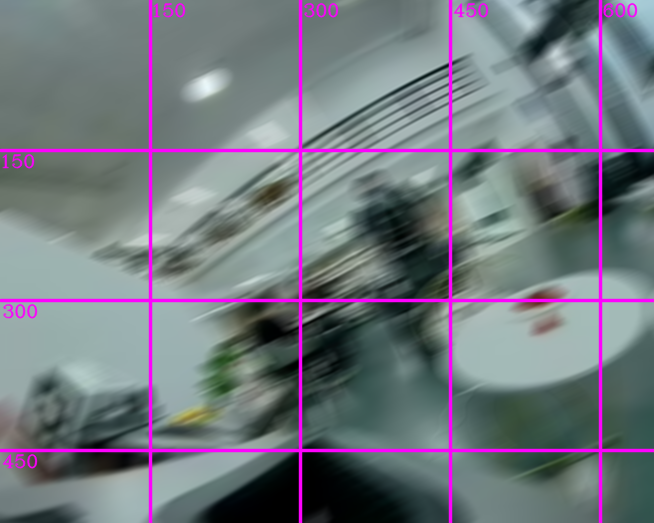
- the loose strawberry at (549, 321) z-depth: 0.47 m
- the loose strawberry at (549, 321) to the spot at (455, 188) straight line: 6.64 m
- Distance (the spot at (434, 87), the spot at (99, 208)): 7.83 m
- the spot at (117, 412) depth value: 0.18 m
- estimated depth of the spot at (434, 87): 4.89 m
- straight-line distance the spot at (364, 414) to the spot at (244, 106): 5.75 m
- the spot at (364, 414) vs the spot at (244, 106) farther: the spot at (244, 106)
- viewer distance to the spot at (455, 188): 6.26 m
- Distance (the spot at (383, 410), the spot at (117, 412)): 1.92 m
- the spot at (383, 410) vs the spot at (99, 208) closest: the spot at (383, 410)
